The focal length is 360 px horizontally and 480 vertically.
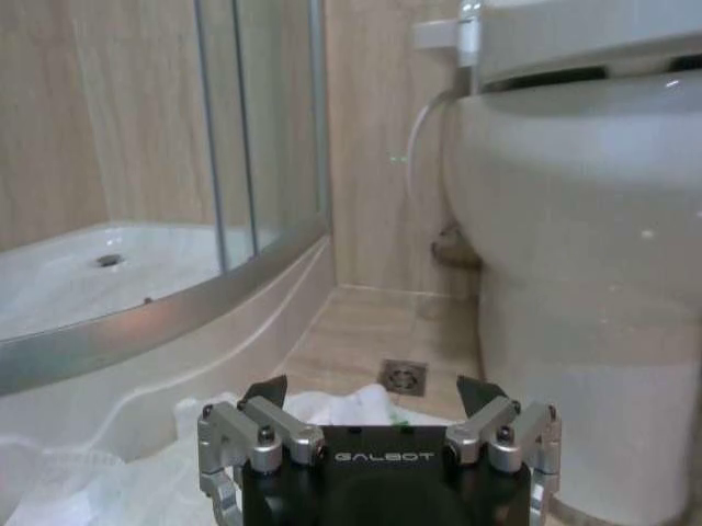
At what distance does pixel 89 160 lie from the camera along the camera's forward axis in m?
1.262

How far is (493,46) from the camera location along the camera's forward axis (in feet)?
1.424

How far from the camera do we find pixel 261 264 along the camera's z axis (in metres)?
0.767

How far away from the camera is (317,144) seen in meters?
1.089

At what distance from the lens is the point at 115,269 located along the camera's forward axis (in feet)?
3.477

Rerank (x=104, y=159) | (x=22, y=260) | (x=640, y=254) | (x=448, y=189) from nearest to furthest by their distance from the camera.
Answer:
(x=640, y=254) → (x=448, y=189) → (x=22, y=260) → (x=104, y=159)

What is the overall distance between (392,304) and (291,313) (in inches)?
13.21

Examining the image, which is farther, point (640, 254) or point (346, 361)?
point (346, 361)

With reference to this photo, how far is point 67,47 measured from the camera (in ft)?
3.905

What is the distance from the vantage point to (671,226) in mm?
299

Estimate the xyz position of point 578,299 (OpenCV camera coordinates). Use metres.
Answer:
(0.271, 0.030, 0.426)

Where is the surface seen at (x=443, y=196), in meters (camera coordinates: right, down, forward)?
(0.259, -0.152, 1.028)

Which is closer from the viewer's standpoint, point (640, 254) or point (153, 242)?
point (640, 254)

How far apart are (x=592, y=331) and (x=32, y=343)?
0.764 metres

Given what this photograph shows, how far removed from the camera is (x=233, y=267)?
0.713 meters

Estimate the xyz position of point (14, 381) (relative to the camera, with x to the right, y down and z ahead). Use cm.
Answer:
(-48.7, 12.5, 50.8)

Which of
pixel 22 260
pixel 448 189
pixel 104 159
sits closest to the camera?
pixel 448 189

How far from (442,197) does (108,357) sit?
33.06 inches

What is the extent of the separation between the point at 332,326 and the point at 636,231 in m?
0.756

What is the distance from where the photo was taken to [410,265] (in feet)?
3.623

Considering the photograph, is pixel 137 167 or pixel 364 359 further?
pixel 137 167

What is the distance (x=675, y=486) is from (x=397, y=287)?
0.740 meters

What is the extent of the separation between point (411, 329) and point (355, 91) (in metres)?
0.533
